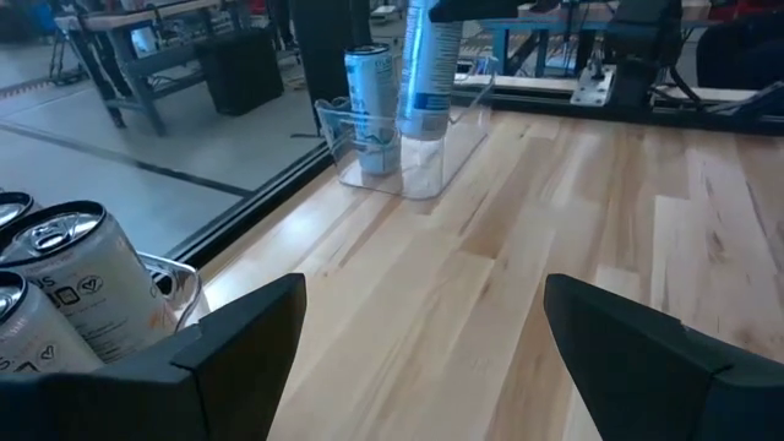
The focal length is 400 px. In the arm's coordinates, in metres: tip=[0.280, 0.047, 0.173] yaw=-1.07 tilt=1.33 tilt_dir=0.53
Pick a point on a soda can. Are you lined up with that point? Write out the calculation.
Soda can: at (431, 49)
Where the gripper would land, going straight down: below the picture
Error right in the picture ≈ 0.024 m
Error up in the picture ≈ 0.328 m
Picture right, in the arm's axes = (cos(yaw), sin(yaw)) = (cos(-1.07), sin(-1.07)) = (0.480, -0.877)
Picture up, in the arm's axes = (-sin(yaw), cos(yaw)) = (0.877, 0.480)
Move = error right × picture right + error up × picture up = 0.024 × (0.480, -0.877) + 0.328 × (0.877, 0.480) = (0.299, 0.136) m
Target = tip + move = (0.280, 0.047) + (0.299, 0.136) = (0.579, 0.183) m
Length of the move = √(0.299² + 0.136²) = 0.328 m
Lined up (within 0.02 m)? 0.328 ≥ 0.02, so no
